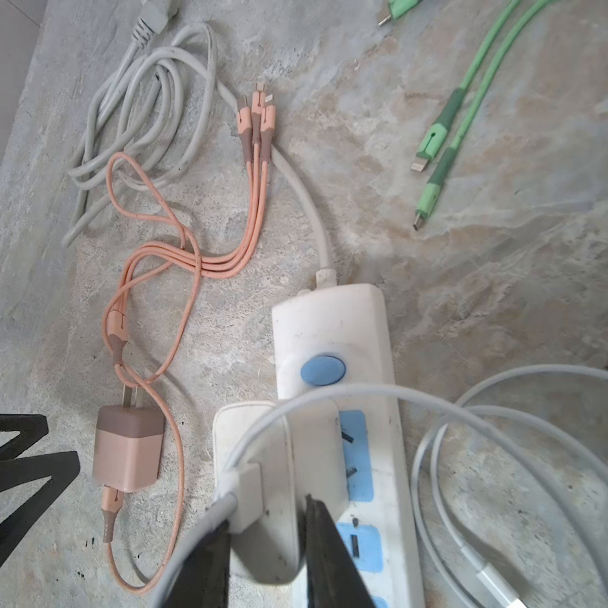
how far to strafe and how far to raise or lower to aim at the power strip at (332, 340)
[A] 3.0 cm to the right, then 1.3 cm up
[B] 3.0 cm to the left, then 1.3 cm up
A

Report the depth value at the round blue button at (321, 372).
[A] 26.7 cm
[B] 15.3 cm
B

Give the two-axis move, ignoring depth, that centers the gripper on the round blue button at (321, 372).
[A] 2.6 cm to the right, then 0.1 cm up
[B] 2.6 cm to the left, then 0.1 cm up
A

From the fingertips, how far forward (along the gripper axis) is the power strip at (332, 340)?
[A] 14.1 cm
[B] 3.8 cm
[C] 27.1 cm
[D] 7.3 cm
D

